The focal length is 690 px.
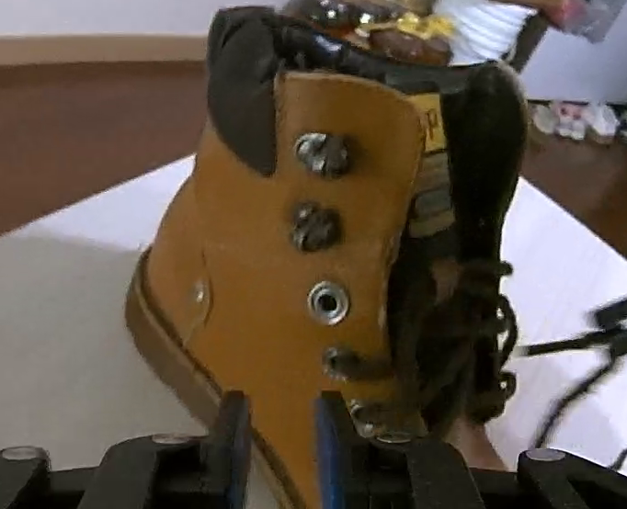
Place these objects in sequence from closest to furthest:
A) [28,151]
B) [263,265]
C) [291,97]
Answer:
[291,97] → [263,265] → [28,151]

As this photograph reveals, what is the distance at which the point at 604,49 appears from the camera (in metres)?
2.687

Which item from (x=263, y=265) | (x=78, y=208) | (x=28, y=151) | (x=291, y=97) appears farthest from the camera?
(x=28, y=151)

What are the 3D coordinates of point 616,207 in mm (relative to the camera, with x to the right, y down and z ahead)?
(1186, -179, 2512)

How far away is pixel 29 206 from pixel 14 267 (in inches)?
41.98

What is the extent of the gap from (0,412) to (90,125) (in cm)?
139.4

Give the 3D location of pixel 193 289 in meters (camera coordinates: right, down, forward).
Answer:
(-0.040, 0.012, 0.231)

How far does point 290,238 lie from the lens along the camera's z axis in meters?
0.184

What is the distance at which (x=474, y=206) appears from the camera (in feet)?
0.747

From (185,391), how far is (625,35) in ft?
9.797

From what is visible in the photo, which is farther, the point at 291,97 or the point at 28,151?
the point at 28,151

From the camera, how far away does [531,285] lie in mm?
480

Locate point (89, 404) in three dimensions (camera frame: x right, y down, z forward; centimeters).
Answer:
(-9.2, 6.2, 26.9)

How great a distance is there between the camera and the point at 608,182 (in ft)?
8.744

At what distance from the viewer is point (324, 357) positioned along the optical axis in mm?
192

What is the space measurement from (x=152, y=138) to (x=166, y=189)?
1271 millimetres

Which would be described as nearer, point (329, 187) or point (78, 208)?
point (329, 187)

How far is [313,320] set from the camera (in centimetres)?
19.1

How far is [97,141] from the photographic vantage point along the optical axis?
1.503 metres

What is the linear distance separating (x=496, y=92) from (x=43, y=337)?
0.209 meters

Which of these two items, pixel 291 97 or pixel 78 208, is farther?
pixel 78 208

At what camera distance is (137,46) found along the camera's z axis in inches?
70.07
